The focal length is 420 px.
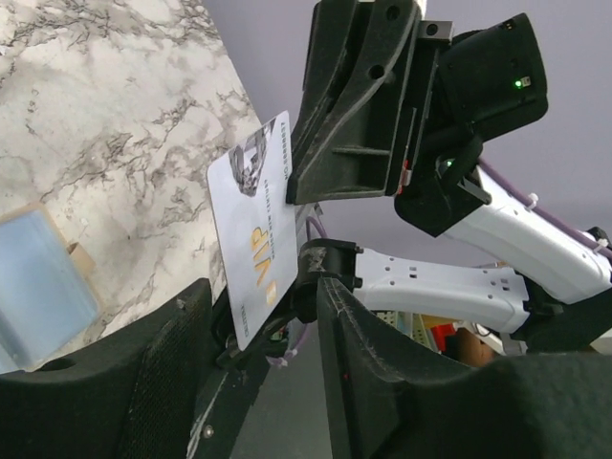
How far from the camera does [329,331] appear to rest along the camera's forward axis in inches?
4.45

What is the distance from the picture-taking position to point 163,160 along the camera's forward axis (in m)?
0.460

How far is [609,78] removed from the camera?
23.50 inches

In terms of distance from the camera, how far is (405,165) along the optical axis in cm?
23.9

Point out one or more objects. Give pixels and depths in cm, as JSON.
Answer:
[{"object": "white credit card", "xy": [256, 239], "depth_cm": 16.1}]

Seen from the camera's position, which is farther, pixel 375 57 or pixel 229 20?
pixel 229 20

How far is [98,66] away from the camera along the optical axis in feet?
1.326

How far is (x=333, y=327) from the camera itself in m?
0.105

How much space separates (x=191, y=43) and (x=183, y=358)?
56.4 cm

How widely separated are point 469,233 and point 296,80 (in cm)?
42.5

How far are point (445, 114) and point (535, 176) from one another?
47.0 centimetres

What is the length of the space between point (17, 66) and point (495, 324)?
53.4 cm

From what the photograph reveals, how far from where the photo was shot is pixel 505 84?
0.909 feet

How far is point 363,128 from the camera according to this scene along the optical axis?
0.740 feet

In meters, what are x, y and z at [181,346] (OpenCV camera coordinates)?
(-0.031, 0.029, 0.100)

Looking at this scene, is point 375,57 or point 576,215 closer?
point 375,57

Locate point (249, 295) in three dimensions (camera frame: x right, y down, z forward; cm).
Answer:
(-2.3, 2.7, 16.6)

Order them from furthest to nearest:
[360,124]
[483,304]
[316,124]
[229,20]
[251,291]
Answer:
[229,20] → [483,304] → [360,124] → [316,124] → [251,291]
